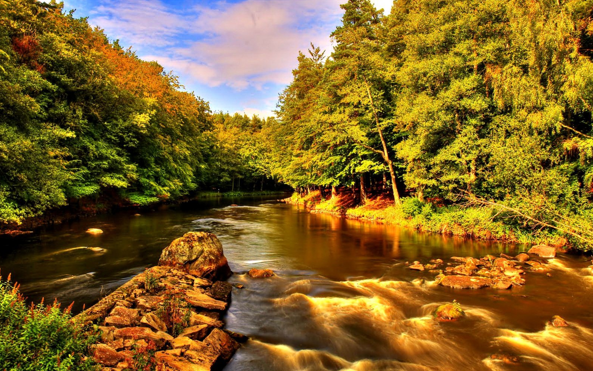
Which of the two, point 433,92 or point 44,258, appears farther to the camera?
point 433,92

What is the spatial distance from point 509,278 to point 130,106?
33.4m

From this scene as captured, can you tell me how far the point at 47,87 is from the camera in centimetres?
2009

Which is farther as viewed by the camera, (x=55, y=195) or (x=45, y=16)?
(x=45, y=16)

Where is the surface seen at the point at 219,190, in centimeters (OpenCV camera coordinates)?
(-1833, 130, 6931)

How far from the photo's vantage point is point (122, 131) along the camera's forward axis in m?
28.8

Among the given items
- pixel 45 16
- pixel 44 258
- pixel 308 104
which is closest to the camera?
pixel 44 258

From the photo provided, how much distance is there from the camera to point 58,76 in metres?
21.5

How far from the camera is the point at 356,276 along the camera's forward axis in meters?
12.0

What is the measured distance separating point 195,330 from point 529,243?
17506 mm

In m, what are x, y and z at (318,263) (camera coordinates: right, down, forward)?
(1.05, 3.71, 13.79)

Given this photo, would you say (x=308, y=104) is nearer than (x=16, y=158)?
No

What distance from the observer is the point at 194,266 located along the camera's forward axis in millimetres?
10710

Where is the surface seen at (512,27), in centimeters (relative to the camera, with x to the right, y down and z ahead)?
(1188, -868, 1603)

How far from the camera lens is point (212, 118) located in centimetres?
6740

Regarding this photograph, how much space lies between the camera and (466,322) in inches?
313

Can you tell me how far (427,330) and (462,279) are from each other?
3.88 metres

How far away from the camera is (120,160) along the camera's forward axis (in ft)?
86.9

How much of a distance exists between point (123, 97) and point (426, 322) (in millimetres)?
32507

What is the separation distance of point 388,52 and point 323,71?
9405 mm

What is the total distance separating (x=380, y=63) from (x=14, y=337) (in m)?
27.7

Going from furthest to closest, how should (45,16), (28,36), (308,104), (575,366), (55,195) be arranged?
(308,104)
(45,16)
(28,36)
(55,195)
(575,366)

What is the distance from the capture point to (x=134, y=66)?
3655 centimetres
